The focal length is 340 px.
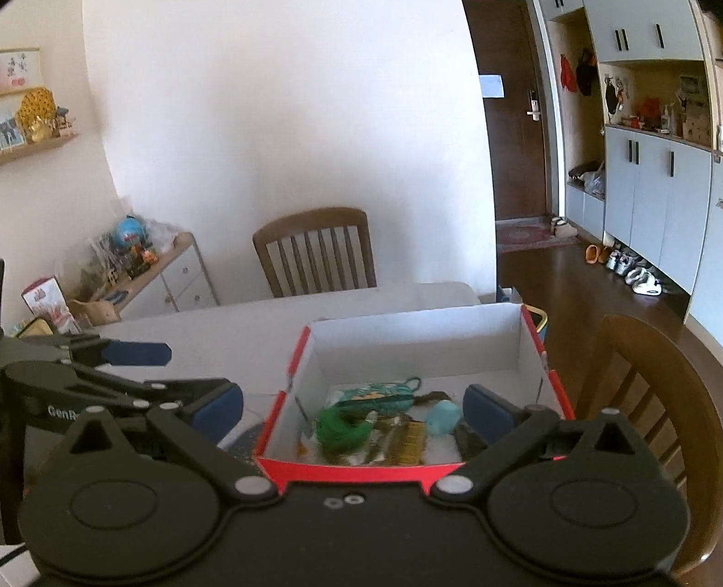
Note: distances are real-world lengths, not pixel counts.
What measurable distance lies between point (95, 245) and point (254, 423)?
118.8 centimetres

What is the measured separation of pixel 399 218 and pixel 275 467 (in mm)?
1211

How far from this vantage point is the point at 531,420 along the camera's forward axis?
78 millimetres

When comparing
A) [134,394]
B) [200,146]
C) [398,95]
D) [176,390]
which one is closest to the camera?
[134,394]

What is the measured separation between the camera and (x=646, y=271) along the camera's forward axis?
163.2 cm

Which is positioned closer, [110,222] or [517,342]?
[517,342]

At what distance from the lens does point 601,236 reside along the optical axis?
2154 millimetres

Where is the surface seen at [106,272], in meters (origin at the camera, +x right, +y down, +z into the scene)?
(-1.021, -0.096, 1.095)

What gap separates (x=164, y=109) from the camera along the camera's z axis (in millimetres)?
1124

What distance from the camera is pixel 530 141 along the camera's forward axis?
257.9 cm

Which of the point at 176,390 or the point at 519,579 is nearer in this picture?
the point at 519,579

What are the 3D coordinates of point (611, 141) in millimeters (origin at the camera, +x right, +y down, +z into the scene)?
(1712, -1064, 1706)

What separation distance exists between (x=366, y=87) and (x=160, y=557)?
1.346 meters

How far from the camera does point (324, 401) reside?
1.508 feet

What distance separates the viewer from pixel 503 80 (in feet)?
7.650

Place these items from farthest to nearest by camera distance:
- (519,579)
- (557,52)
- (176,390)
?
(557,52)
(176,390)
(519,579)

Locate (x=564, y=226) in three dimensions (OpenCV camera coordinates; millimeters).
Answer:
(1715, -584, 2505)

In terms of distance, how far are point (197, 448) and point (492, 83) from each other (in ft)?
10.250

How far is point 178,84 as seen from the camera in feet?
3.524

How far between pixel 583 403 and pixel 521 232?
2.432 metres

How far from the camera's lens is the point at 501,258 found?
2.409m

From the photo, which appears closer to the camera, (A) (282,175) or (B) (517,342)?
(B) (517,342)

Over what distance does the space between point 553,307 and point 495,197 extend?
4.656 ft
